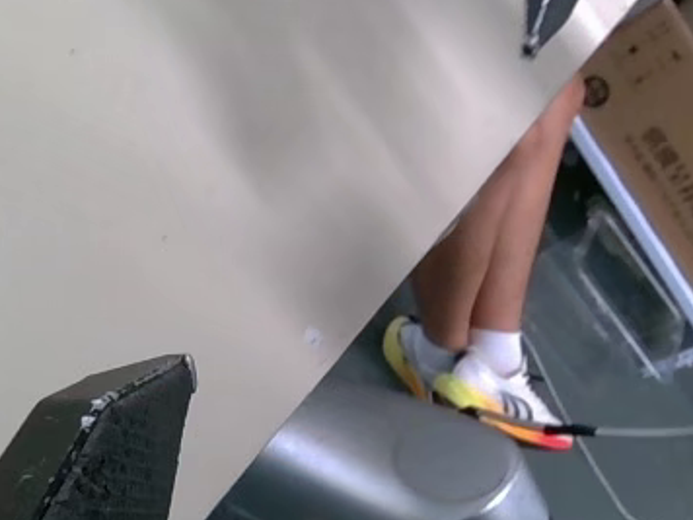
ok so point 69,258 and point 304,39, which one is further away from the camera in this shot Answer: point 304,39
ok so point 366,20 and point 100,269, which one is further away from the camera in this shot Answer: point 366,20
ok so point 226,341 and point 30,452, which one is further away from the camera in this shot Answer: point 226,341
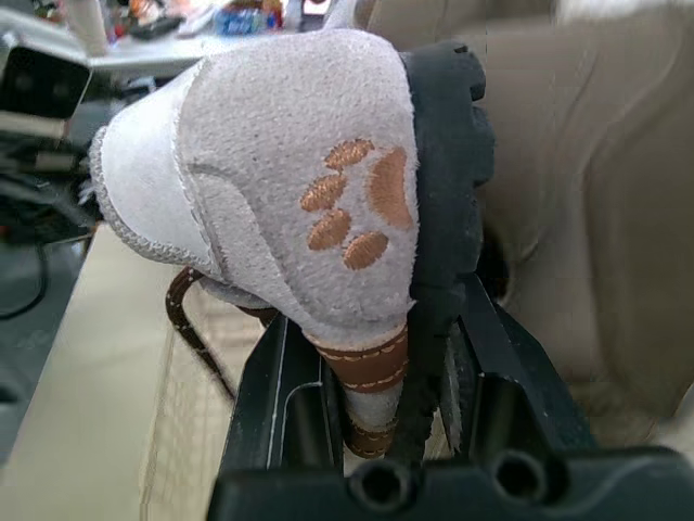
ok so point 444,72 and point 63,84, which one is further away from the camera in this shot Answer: point 63,84
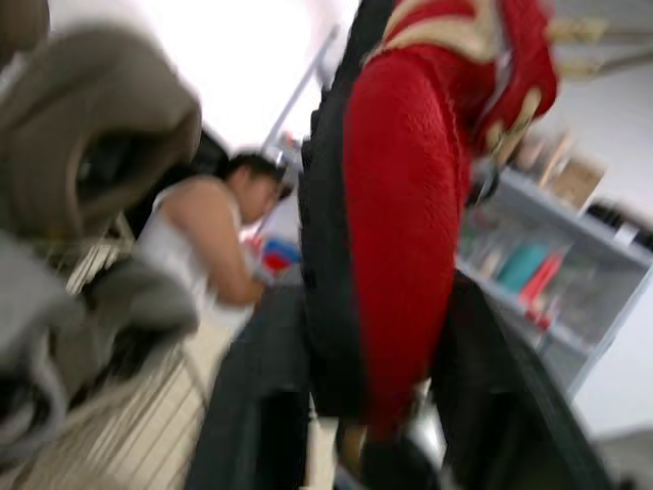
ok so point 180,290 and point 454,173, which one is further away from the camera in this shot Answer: point 180,290
